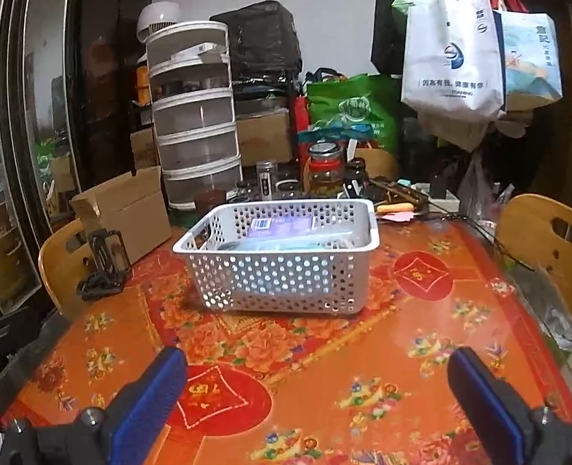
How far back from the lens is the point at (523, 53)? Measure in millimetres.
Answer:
583
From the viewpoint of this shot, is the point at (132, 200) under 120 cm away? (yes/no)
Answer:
yes
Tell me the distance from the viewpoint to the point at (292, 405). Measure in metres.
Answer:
0.318
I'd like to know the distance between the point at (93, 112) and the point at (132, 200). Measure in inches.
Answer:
27.4
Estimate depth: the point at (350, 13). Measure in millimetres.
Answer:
1269
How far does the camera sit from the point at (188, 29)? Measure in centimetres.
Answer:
64.9
